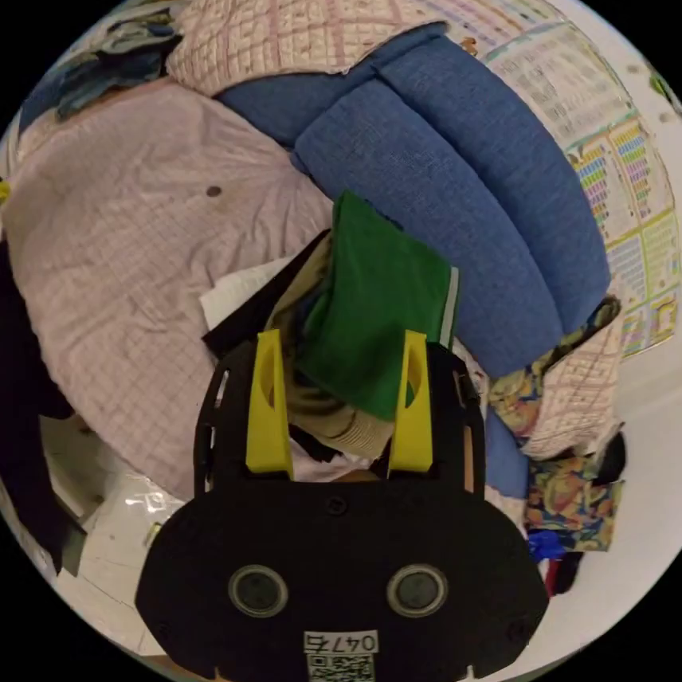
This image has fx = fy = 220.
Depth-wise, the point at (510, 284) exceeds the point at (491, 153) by 7 in.
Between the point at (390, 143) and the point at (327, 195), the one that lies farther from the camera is the point at (327, 195).
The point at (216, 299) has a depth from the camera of 13 in.
